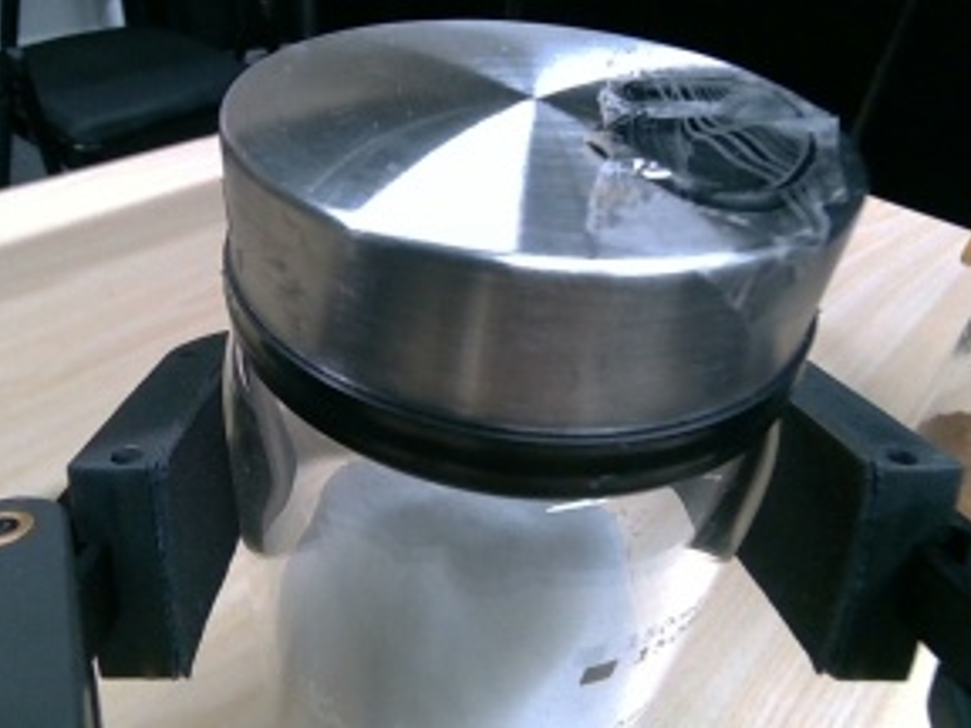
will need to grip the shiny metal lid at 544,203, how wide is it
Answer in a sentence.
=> Width-wise, the shiny metal lid at 544,203 comes in at 2 in.
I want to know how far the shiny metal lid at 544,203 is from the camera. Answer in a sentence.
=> The shiny metal lid at 544,203 lies at roughly 2 in from the camera.
